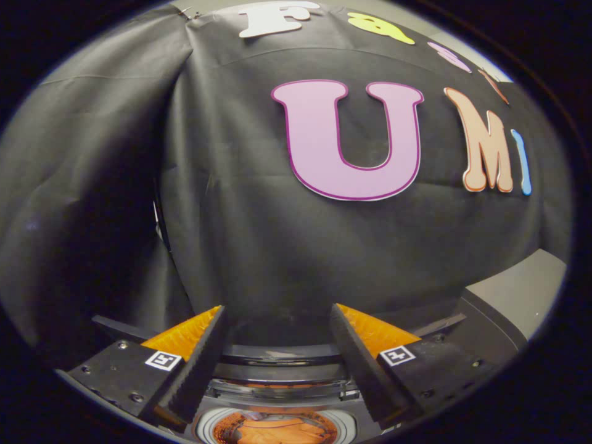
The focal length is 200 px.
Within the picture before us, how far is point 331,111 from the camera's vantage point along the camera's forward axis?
299mm

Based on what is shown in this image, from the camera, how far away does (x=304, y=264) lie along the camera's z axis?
0.34 m

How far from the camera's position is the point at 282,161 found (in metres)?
0.33

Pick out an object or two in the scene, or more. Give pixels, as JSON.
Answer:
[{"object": "raised lid", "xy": [277, 357]}, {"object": "grey panel", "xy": [518, 296]}]

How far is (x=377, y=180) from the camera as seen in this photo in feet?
1.04

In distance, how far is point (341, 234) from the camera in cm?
33.7

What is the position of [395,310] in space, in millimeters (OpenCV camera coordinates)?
(213, 209, 349)

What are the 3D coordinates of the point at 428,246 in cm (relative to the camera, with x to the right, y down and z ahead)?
(25.8, 5.2, 32.9)

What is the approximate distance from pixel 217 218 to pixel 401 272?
357 millimetres

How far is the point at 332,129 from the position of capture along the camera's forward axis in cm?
30.8

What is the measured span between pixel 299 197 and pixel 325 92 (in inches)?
9.14

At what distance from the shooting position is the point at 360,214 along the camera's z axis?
0.33 meters

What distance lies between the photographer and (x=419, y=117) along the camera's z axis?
282 millimetres

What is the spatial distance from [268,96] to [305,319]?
19.34 inches

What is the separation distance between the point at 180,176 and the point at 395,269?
17.15 inches
